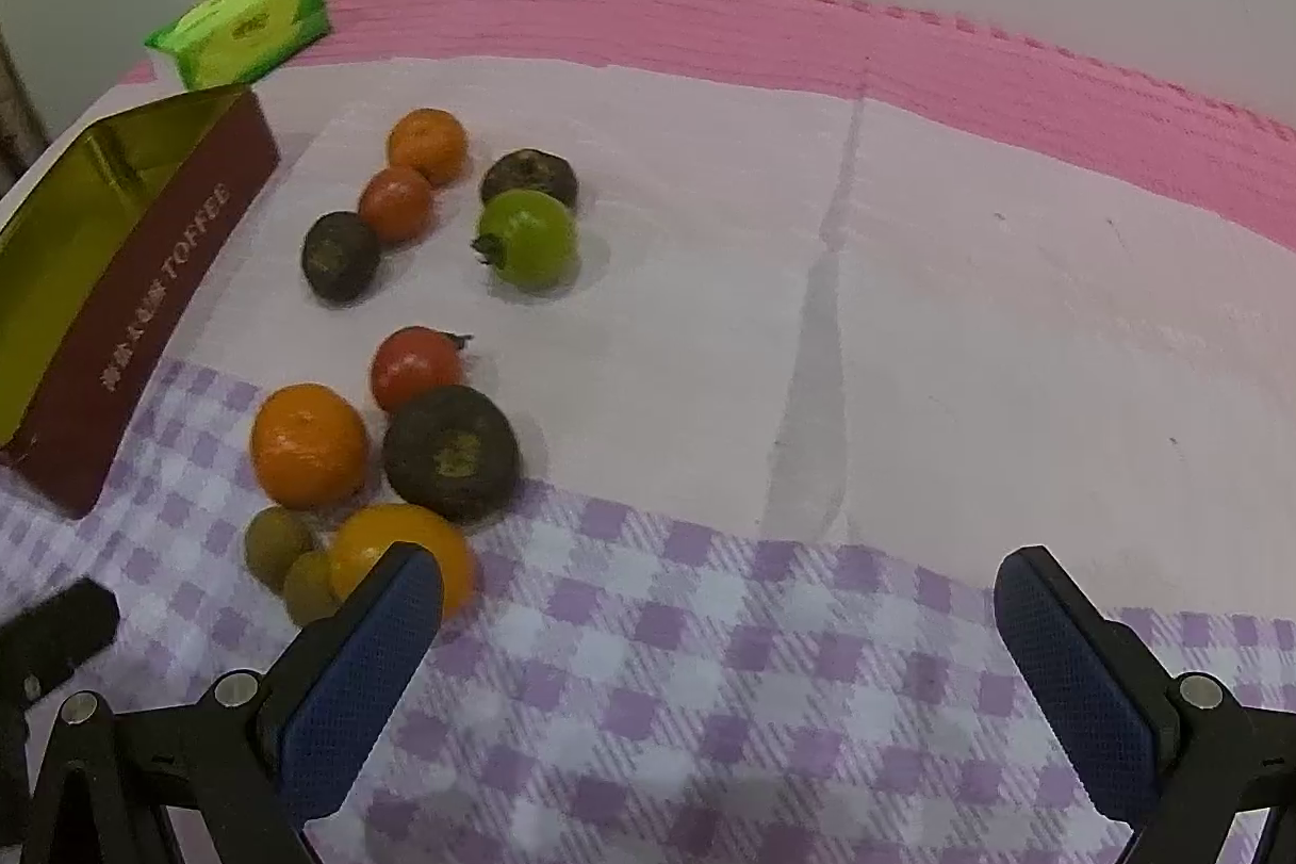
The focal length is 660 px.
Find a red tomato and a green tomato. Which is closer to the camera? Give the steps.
Red tomato: pixel (414, 359), depth ≈ 19.0 cm
Green tomato: pixel (527, 233), depth ≈ 22.1 cm
Compare the depths: 19.0 < 22.1
Answer: red tomato
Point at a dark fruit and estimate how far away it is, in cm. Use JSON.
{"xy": [449, 445], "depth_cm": 17.4}
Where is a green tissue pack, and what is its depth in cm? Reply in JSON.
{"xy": [273, 13], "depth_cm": 35.1}
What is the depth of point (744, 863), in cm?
12.5
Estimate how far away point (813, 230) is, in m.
0.265
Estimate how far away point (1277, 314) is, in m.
0.253
